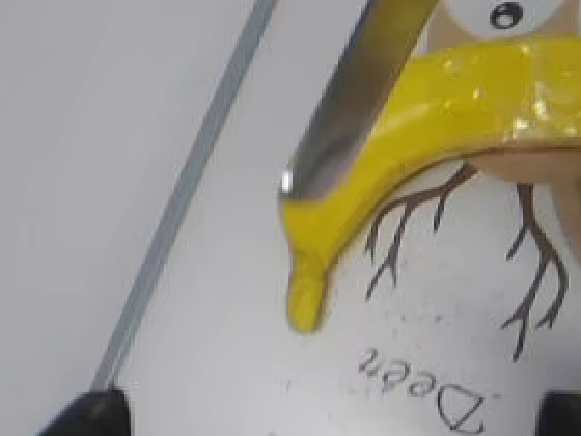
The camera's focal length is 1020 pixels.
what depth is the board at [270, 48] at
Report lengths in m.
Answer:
0.381 metres
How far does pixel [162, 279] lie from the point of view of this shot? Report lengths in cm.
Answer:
37.4 centimetres
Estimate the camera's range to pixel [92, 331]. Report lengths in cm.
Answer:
38.2 centimetres
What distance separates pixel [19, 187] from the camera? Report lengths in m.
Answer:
0.402 metres
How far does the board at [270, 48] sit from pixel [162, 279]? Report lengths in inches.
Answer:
3.7 inches
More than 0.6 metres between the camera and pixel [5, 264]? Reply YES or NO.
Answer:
NO
